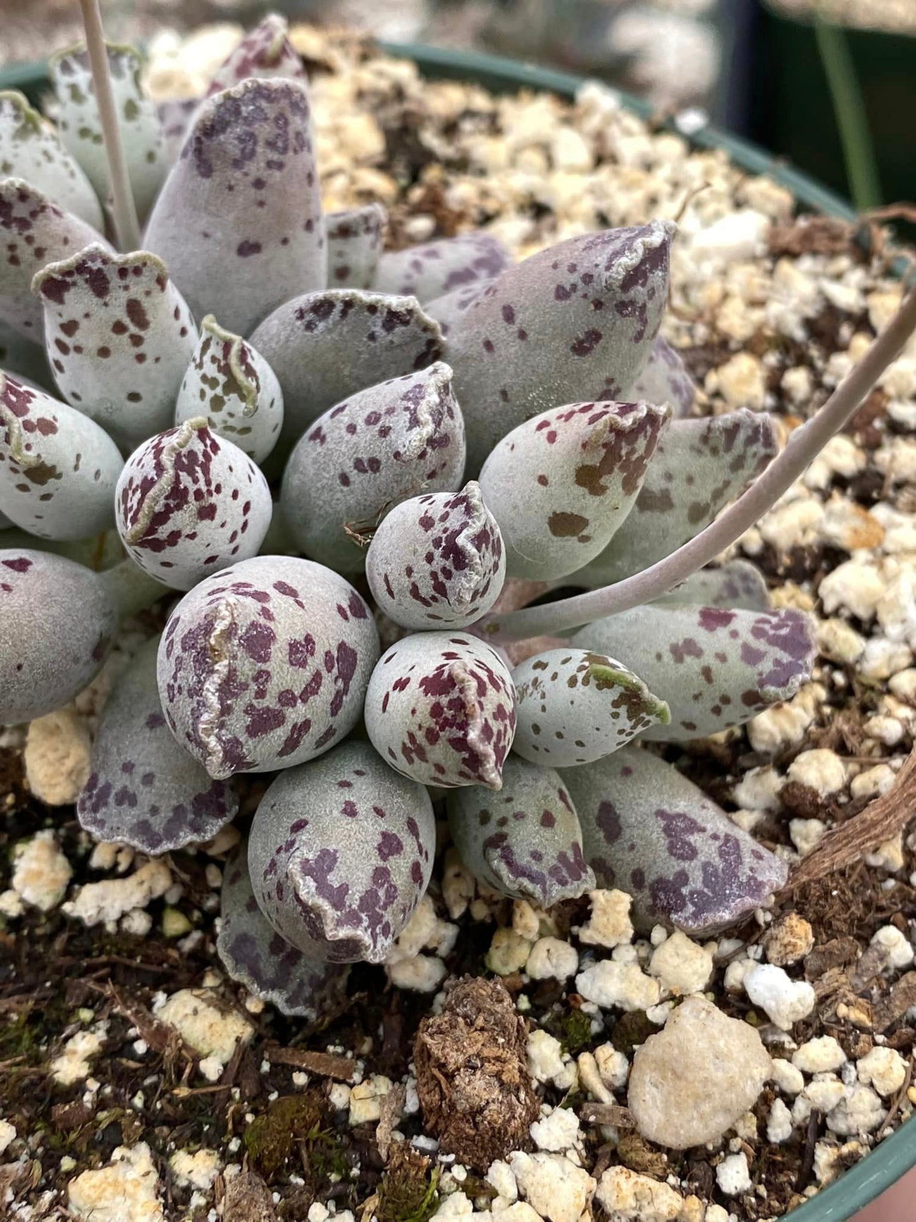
> Grasp planning: width of the purple speckled leaf at (245,207) in meters?
~0.015 meters.
> Distance, the purple speckled leaf at (245,207) to the small white stone at (618,985) in meters?
~0.078 meters.
> How far does the small white stone at (618,985) lie from the point of view of this shot in meters?
~0.154 meters.
